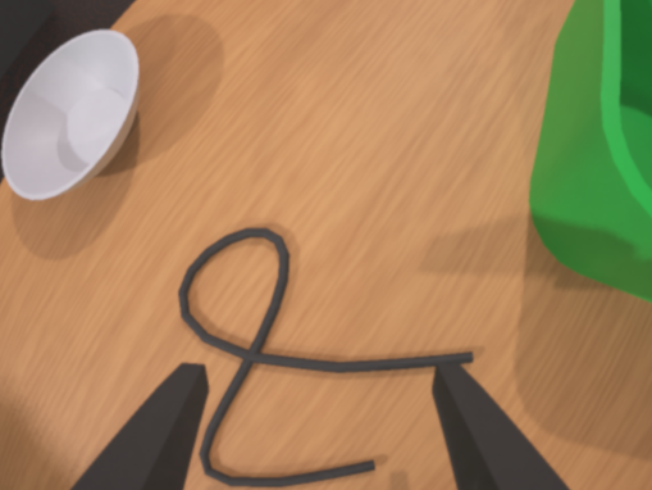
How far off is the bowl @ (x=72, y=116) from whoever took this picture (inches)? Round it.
10 in.

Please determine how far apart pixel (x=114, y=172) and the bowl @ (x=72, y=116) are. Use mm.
I'd say 67 mm.

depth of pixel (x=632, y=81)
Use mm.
The depth is 187 mm.

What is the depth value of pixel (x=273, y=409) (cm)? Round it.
About 19 cm.

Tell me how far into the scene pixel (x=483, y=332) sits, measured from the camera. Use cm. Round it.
Maybe 18 cm.

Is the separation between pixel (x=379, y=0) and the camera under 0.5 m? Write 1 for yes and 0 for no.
1

